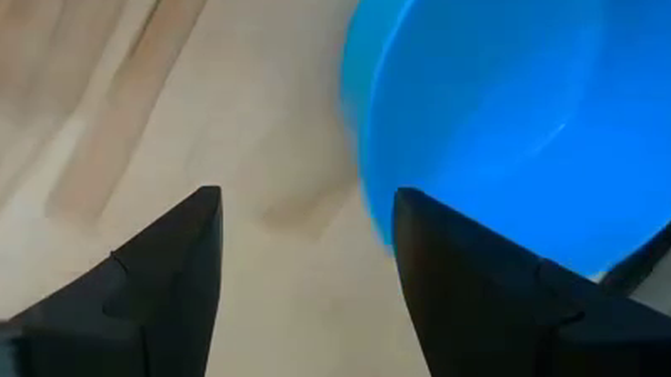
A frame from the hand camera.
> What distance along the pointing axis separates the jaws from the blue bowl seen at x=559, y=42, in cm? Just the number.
7.6
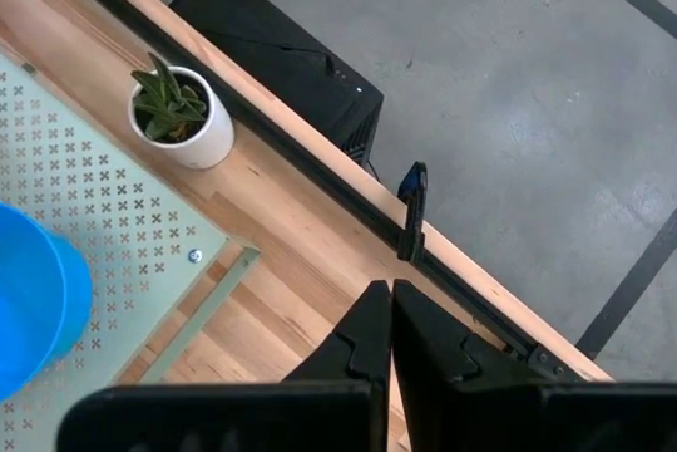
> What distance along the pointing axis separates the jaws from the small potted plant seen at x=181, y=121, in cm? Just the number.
26.9
